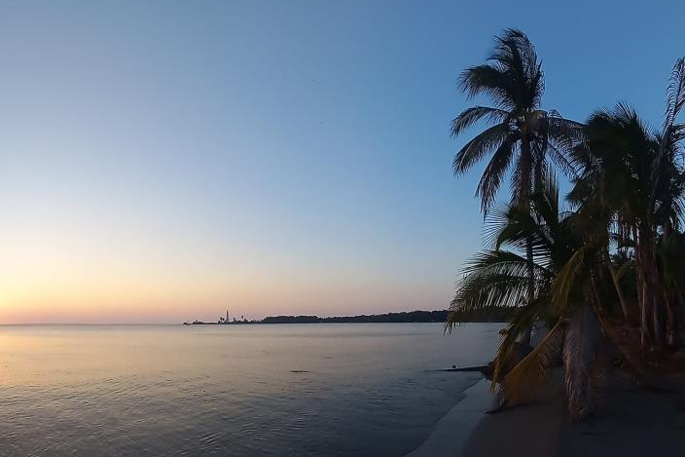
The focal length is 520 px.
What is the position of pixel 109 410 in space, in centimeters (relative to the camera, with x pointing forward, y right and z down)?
(1834, -843, 658)

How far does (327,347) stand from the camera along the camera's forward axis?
197 feet

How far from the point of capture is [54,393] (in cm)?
2313

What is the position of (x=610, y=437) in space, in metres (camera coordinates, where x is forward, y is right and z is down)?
(10.06, 5.18, 4.05)

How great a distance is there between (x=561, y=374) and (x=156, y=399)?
16142 mm

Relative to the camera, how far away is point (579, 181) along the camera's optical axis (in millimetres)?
16999

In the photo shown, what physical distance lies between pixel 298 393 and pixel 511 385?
1205cm

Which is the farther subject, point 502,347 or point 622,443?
point 502,347

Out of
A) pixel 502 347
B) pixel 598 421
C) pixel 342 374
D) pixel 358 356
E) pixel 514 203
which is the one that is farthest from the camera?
pixel 358 356

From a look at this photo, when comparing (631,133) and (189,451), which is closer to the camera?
(189,451)

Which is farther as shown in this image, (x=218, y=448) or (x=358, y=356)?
(x=358, y=356)

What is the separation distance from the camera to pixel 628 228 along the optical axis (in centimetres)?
1672

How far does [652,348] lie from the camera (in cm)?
1846

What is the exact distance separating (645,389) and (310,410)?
10.3m

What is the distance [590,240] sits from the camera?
13532 millimetres

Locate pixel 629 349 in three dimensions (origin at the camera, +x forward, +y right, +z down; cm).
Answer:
(1798, 984, 416)

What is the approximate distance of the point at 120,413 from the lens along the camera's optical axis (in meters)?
17.8

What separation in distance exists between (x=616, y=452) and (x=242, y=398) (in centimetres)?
1546

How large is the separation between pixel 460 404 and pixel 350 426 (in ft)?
17.5

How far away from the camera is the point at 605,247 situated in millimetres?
13958

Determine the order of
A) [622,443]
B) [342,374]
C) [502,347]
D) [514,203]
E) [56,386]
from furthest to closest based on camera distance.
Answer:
1. [342,374]
2. [56,386]
3. [514,203]
4. [502,347]
5. [622,443]

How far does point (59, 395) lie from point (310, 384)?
11.4 metres

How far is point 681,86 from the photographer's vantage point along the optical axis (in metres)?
15.9
